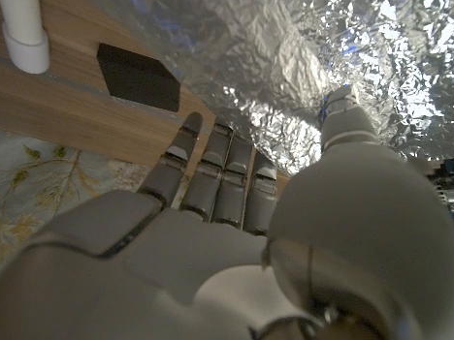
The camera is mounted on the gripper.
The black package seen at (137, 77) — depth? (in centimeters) The depth is 26.5 cm.
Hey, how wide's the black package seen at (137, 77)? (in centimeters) Looks like 6.2 cm.
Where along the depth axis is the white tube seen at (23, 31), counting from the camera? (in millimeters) Roughly 211 mm.
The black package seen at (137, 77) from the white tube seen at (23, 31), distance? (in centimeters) Just about 10.2 cm.
